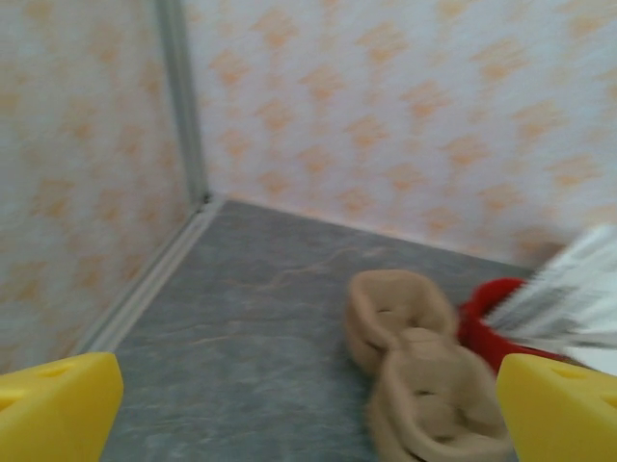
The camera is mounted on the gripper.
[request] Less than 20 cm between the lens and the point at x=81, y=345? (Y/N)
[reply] N.
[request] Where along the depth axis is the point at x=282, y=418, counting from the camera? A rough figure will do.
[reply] 41 cm.
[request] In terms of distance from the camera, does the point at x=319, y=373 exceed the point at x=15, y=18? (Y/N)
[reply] Y.
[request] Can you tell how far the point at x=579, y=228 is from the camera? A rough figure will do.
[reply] 56 cm.
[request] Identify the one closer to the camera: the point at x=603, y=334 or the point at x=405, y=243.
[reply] The point at x=603, y=334.
